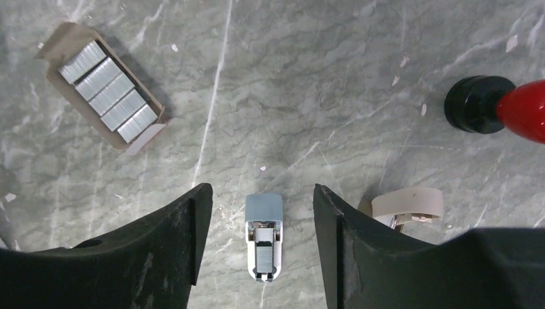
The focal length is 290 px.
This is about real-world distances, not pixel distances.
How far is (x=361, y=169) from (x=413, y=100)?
2.54 inches

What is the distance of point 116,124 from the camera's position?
21.2cm

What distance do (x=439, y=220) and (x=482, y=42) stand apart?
0.141m

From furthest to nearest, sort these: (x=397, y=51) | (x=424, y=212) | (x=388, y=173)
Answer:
(x=388, y=173), (x=397, y=51), (x=424, y=212)

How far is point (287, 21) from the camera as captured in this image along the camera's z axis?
204mm

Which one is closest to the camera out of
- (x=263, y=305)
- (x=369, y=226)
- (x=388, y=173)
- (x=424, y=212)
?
(x=369, y=226)

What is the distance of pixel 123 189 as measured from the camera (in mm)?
231

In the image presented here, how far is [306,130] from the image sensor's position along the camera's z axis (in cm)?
22.2

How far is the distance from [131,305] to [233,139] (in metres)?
0.164

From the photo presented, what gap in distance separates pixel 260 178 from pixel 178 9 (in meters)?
0.135

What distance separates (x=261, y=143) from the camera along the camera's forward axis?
0.734 feet

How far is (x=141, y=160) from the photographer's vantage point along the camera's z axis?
22.6 centimetres

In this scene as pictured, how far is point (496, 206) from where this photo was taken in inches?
9.40

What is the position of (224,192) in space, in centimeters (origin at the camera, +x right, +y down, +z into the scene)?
(-3.8, 3.0, 23.2)

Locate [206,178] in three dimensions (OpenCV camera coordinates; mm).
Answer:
(-52, 19, 230)

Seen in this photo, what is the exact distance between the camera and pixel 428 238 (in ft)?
0.802

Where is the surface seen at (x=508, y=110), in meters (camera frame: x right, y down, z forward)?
(0.136, -0.026, 0.167)

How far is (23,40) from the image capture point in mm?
204

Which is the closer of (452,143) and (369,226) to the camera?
(369,226)

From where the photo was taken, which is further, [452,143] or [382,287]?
[452,143]

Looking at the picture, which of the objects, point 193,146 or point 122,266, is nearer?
point 122,266

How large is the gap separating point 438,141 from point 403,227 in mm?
76

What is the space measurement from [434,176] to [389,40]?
11.1 cm
